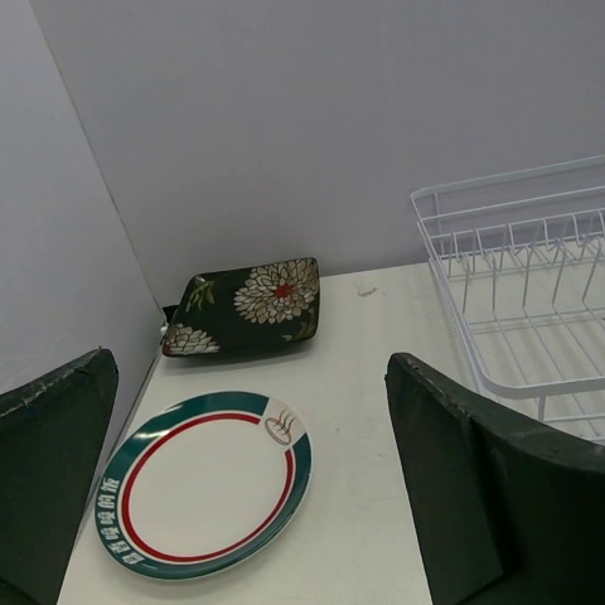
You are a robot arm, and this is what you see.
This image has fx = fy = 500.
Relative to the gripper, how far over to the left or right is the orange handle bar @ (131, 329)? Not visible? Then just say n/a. n/a
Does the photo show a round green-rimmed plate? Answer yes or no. yes
